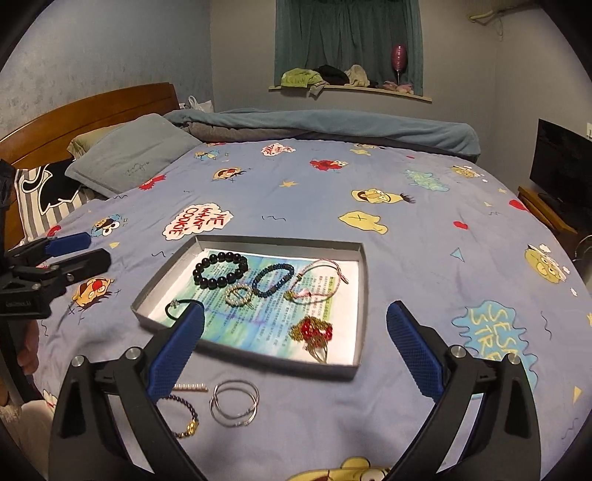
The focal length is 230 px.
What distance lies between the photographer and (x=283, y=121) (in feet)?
3.520

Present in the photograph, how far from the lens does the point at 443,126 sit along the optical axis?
0.872 meters

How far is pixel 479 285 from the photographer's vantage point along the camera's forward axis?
0.265 meters

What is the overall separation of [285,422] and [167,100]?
2.016 metres

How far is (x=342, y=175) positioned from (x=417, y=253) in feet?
1.283

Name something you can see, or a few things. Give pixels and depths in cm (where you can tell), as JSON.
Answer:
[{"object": "pearl bar clip", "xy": [191, 387], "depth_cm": 19.0}, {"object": "grey-blue pillow", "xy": [130, 155], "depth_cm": 77.1}, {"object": "wooden headboard", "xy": [93, 107]}]

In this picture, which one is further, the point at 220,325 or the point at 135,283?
the point at 135,283

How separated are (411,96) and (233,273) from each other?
2.319 m

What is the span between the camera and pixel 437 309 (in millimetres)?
250

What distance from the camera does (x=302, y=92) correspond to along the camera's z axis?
190.8 centimetres

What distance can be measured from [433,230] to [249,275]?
14.22 inches

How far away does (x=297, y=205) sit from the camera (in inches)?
20.10

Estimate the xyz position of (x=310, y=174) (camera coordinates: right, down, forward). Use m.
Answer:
(0.055, -0.210, 0.682)

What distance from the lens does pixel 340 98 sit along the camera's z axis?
1.870m

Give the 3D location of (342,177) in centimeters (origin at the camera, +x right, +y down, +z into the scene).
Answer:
(14.6, -19.1, 64.5)

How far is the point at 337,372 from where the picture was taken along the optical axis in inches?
7.28

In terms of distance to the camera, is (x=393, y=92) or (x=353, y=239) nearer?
(x=353, y=239)

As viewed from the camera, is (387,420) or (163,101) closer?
(387,420)
